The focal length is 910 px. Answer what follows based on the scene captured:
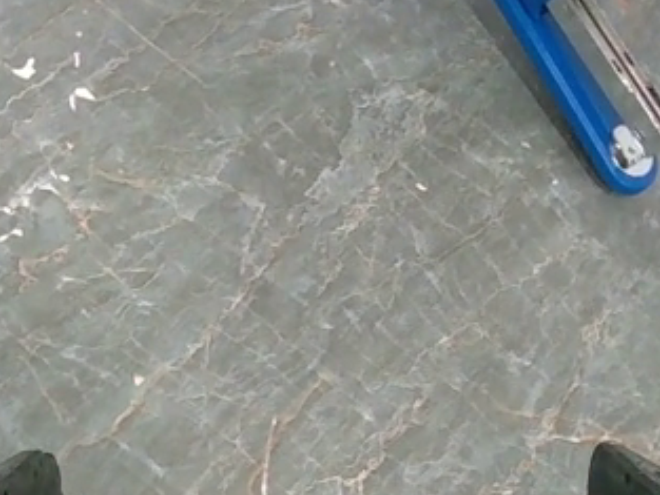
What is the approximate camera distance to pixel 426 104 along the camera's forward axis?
465 millimetres

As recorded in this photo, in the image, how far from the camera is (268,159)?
41.6 centimetres

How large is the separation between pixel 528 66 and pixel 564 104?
0.117ft

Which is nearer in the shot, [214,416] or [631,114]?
[214,416]

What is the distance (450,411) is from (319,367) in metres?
0.062

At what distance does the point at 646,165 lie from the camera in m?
0.485

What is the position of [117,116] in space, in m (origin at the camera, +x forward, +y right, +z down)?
(0.397, -0.091, -0.055)

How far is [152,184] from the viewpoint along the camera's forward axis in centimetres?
38.9

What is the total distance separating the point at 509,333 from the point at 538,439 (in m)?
0.051

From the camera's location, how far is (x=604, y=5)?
1.807 ft

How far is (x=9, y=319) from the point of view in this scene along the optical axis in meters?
0.341

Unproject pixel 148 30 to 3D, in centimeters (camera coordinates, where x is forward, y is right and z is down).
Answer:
(42.2, -8.1, -9.6)

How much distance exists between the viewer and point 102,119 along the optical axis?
394 mm

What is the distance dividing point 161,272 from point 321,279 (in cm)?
7.0

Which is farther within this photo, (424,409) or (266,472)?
(424,409)

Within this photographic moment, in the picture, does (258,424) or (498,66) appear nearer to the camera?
(258,424)

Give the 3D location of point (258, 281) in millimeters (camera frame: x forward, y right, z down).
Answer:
(387, -30, 15)

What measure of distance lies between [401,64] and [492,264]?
0.113 metres

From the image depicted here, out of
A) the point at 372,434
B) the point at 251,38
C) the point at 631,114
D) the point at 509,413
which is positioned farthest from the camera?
the point at 631,114

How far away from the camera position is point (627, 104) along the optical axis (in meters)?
0.516

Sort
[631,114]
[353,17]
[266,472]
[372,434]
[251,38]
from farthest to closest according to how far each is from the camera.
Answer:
[631,114], [353,17], [251,38], [372,434], [266,472]

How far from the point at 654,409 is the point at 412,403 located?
13.1cm

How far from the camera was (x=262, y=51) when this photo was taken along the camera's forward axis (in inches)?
17.37
